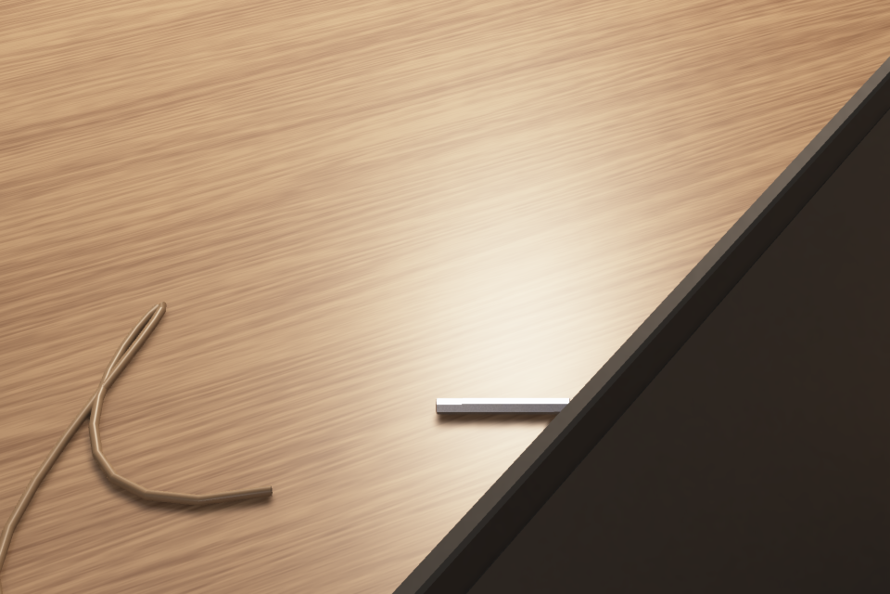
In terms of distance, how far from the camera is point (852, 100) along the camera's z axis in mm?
425

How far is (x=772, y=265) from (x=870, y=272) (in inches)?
2.28

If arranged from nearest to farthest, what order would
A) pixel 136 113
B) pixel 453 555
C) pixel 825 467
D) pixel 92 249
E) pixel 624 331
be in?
pixel 453 555, pixel 825 467, pixel 624 331, pixel 92 249, pixel 136 113

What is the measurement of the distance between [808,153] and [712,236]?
0.293 m

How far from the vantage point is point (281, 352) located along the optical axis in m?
0.637

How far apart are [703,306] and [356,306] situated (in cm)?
33.1

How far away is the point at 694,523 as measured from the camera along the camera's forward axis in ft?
1.122

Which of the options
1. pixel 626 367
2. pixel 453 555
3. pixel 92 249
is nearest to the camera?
pixel 453 555

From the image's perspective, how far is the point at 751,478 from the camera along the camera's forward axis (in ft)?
1.188

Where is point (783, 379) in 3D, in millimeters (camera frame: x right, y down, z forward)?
(97, 24, 376)

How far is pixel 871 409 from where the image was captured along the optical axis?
0.413 meters

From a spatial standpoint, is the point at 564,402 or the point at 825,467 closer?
the point at 825,467

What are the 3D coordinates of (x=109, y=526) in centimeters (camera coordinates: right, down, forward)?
(-14.1, 9.7, 55.2)

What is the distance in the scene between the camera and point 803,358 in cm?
38.5

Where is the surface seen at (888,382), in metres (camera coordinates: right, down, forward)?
(0.142, 0.028, 0.421)

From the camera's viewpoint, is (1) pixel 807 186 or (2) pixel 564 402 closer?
(1) pixel 807 186

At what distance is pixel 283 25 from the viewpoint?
36.36 inches

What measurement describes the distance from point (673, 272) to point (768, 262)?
0.971 feet

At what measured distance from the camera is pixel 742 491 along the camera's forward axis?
359mm

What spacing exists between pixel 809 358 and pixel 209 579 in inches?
10.33

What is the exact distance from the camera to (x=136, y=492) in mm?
562
